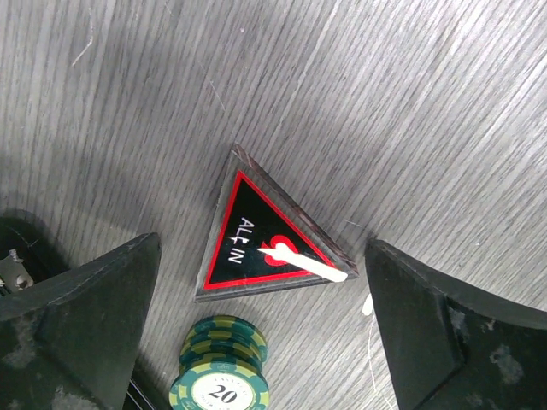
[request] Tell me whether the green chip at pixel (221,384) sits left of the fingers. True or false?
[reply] true
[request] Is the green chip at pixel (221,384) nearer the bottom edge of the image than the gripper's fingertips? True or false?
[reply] true
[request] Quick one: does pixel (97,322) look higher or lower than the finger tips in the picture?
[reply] lower
